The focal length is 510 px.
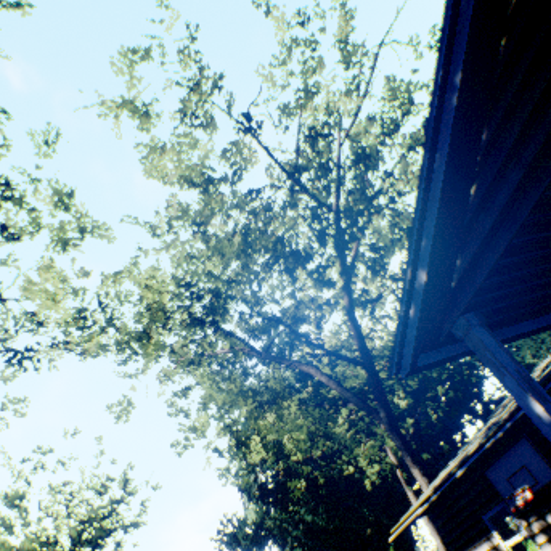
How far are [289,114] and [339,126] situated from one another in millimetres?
2092

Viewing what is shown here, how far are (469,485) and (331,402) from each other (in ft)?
29.8

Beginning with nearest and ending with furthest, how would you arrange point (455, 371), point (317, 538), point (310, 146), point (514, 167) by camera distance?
1. point (514, 167)
2. point (310, 146)
3. point (455, 371)
4. point (317, 538)

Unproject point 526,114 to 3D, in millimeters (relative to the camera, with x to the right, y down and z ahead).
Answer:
(2037, -1258, 4536)

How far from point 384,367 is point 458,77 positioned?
29047mm

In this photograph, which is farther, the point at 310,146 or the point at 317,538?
the point at 317,538

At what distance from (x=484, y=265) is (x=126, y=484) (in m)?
48.3

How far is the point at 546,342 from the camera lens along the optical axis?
52.5 meters

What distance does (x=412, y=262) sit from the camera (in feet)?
16.7

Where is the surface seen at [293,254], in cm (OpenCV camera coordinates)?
(73, -72, 2263)

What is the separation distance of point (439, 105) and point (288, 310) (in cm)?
2104

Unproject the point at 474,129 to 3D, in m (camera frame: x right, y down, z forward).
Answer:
(1.75, -1.23, 4.86)

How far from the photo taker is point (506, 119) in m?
4.70

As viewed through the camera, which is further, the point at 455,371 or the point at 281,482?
the point at 281,482

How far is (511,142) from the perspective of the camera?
4680 mm

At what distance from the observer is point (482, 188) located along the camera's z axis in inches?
197

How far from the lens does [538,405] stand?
4.73 m

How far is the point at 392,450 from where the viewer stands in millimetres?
32237

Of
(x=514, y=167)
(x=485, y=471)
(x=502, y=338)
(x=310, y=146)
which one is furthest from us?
(x=310, y=146)

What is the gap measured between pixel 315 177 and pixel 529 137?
665 inches

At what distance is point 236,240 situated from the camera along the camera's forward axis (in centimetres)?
1801

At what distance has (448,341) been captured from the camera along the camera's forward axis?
5761 millimetres
